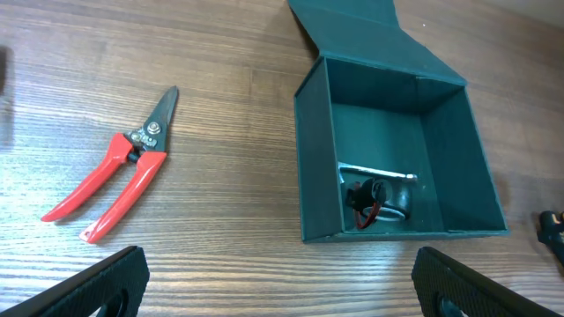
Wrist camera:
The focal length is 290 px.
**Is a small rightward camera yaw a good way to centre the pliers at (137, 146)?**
no

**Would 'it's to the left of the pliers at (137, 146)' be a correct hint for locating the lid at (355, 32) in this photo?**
no

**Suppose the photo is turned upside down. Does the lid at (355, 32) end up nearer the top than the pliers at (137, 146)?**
no

